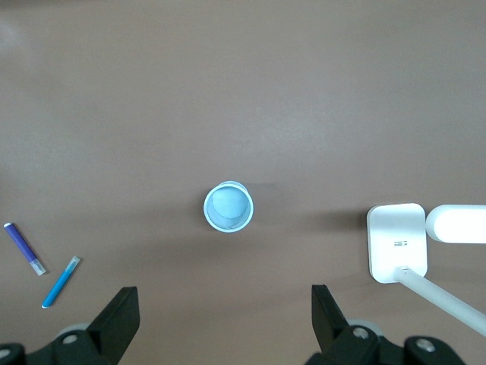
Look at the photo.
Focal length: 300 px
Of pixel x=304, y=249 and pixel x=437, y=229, pixel x=437, y=229 is higher.
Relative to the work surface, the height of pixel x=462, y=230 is 31.9 cm.
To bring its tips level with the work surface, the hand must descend 46.7 cm.
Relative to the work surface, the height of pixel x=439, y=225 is 31.8 cm.
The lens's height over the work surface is 62.5 cm.
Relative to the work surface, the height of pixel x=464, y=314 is 21.5 cm.
